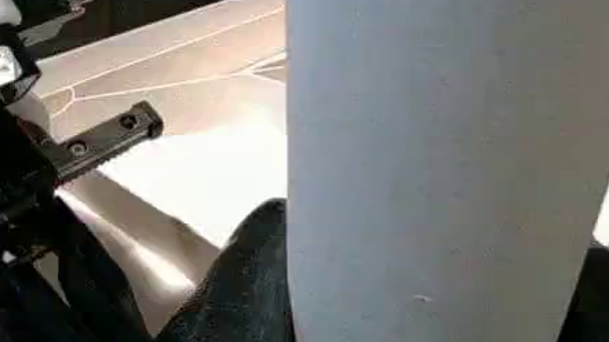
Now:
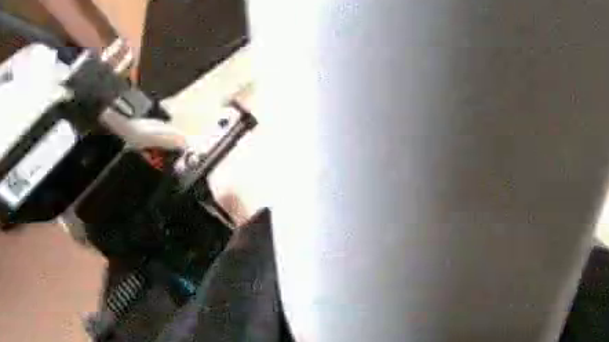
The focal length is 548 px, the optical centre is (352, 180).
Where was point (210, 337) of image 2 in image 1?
on the gripper
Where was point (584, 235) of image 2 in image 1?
on the gripper
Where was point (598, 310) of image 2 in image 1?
on the gripper
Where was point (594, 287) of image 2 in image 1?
on the gripper
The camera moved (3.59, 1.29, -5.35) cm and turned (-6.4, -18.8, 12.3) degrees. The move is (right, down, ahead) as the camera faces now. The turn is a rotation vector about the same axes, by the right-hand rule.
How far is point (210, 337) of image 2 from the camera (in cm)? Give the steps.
In image 1: it moves with the camera, so can't triangulate
Estimated depth ~ 6.5 cm
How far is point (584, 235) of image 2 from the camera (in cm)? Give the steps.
In image 1: it moves with the camera, so can't triangulate
Estimated depth ~ 5.9 cm
